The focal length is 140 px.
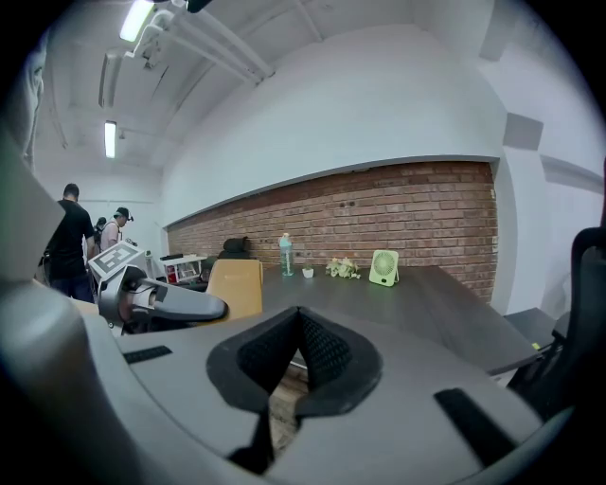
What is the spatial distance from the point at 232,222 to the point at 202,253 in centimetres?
99.3

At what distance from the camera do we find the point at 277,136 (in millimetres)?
1031

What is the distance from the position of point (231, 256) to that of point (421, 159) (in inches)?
66.88

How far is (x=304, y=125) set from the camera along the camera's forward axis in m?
0.917

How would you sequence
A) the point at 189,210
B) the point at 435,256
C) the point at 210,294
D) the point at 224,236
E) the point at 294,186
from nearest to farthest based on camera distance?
1. the point at 210,294
2. the point at 435,256
3. the point at 294,186
4. the point at 224,236
5. the point at 189,210

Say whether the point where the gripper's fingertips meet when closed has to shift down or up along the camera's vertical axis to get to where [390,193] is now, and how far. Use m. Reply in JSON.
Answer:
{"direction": "up", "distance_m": 0.358}

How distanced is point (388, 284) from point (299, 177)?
34.75 inches

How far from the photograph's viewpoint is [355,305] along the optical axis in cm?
47.1

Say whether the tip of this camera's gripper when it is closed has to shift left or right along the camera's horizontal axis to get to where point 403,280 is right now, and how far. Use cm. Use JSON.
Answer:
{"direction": "right", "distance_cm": 51.2}

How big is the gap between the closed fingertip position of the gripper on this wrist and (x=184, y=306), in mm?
115

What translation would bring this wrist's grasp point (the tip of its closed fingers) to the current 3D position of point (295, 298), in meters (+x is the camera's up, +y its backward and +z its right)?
(-0.193, -0.466, -0.019)

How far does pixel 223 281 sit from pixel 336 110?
120.9cm

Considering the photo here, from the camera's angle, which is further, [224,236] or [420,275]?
[224,236]

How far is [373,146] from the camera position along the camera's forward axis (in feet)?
2.388

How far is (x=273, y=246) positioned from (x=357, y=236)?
2.439ft

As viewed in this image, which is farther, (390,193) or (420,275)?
(390,193)

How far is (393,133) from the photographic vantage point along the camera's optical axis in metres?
0.658

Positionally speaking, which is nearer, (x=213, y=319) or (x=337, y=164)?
(x=213, y=319)

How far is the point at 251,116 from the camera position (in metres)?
1.160

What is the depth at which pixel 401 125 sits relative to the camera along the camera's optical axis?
24.66 inches

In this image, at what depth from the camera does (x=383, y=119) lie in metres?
0.670

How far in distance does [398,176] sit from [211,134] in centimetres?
227.1

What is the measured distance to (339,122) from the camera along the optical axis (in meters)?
0.799

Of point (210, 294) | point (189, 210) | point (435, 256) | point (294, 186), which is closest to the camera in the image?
point (210, 294)

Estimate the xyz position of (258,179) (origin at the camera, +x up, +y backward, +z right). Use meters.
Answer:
(0.523, -1.151, -0.371)

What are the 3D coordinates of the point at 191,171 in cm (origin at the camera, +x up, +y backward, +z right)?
(108.9, -182.0, -175.9)

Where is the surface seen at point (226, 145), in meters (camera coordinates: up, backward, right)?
(1.086, -1.351, -0.861)
